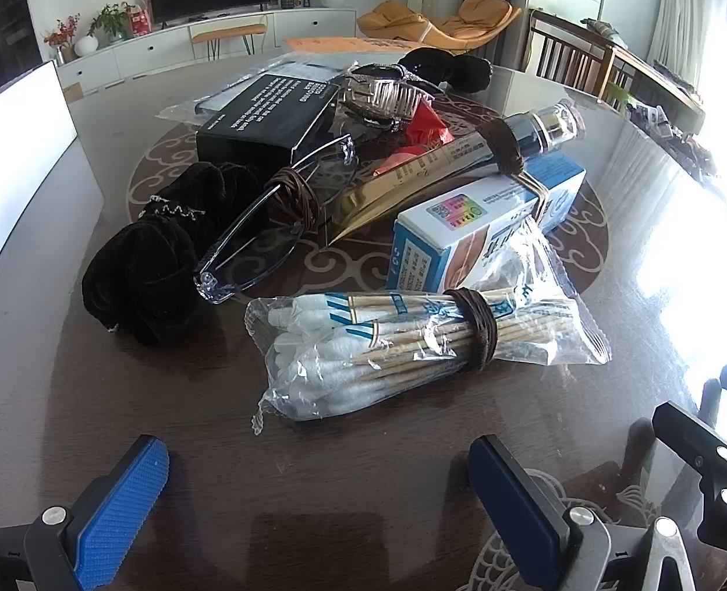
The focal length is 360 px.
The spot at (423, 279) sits 5.0 in from the camera.
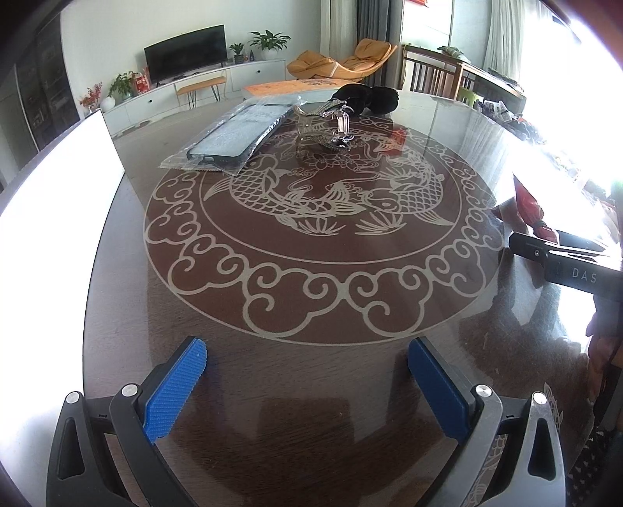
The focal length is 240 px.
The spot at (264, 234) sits 6.3 in from the camera.
